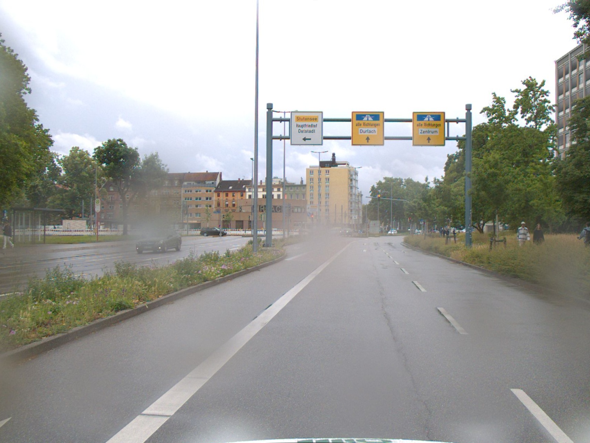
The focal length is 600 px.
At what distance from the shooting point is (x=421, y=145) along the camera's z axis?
104 ft

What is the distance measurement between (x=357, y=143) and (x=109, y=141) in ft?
148

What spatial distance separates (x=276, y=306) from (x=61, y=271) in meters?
3.87

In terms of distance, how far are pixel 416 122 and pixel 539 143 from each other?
116 feet

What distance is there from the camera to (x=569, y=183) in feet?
144

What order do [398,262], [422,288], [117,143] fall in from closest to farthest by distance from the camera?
[422,288], [398,262], [117,143]

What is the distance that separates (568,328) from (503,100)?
54.5m

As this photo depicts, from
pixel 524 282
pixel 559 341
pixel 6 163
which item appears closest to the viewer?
pixel 559 341

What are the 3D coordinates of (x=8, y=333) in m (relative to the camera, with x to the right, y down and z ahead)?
(-3.24, 1.21, 6.83)

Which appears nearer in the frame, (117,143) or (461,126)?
(461,126)

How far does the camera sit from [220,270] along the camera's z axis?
1580cm

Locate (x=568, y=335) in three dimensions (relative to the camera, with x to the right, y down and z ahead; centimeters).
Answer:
(400, 158, 859)

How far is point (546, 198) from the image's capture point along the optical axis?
5093 cm

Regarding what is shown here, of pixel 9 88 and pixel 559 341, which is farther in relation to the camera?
pixel 9 88

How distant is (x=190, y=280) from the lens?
13.0 m

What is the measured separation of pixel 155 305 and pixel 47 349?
11.7 feet

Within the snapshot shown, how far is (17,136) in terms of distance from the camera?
46995mm

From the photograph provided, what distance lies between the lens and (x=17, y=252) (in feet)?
115

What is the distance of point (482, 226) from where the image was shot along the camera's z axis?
7731 centimetres

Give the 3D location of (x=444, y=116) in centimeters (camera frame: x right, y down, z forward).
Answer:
(858, -572, 3388)

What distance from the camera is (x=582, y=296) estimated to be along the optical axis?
41.1 feet

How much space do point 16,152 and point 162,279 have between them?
34.1m

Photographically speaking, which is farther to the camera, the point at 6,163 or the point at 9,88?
the point at 9,88
